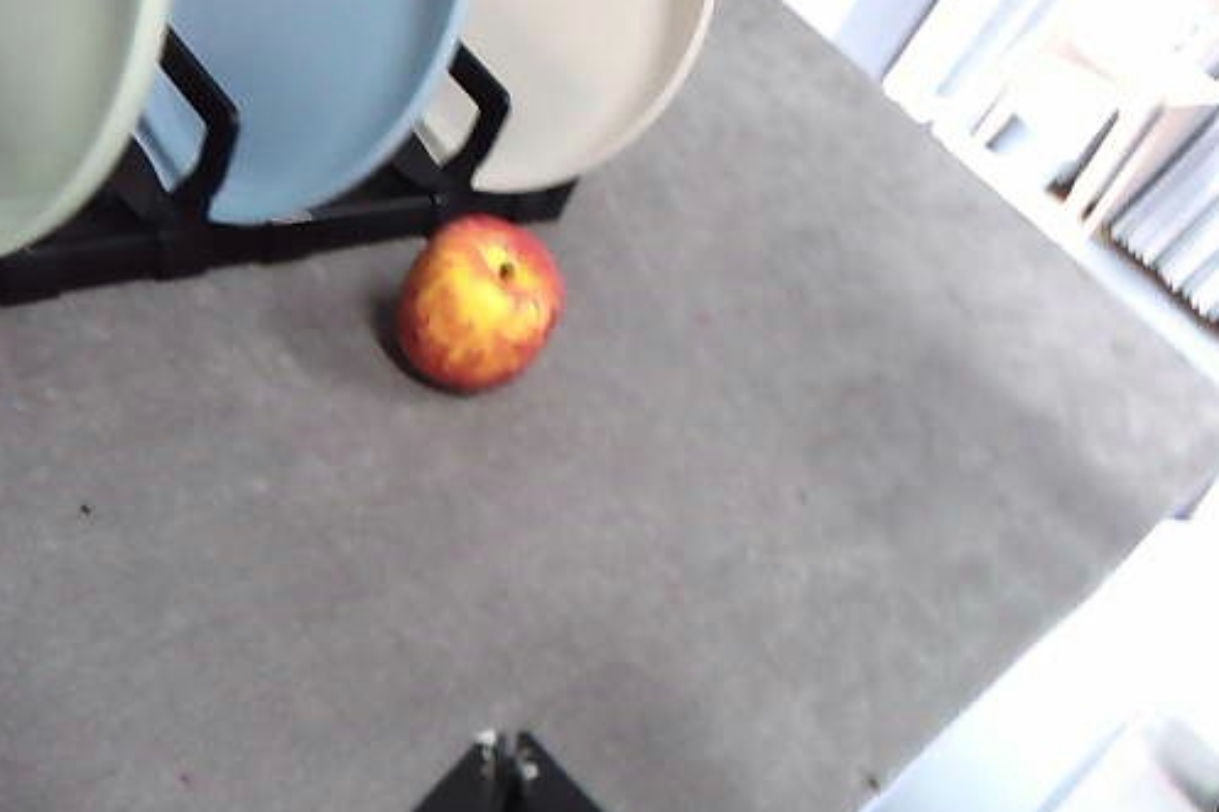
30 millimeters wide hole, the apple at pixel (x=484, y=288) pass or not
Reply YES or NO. NO.
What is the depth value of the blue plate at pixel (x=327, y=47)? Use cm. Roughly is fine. 48 centimeters.
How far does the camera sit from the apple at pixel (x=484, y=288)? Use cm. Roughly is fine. 47 centimeters.
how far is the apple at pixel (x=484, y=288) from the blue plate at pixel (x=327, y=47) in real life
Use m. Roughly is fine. 0.13 meters.
